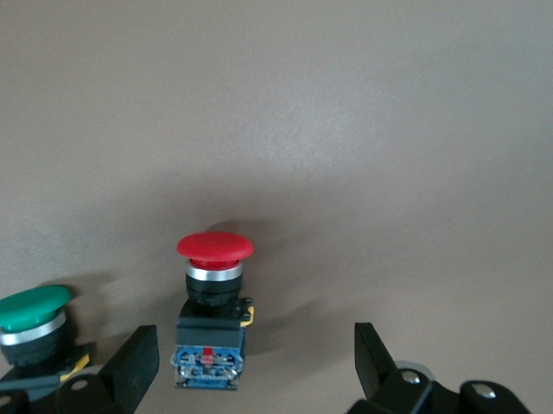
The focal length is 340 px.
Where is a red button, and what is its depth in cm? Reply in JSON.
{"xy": [212, 250], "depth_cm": 17.8}
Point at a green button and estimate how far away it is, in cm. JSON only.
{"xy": [28, 310], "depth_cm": 17.8}
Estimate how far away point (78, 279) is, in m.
0.200
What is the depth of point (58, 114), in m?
0.188
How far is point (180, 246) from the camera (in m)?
0.182
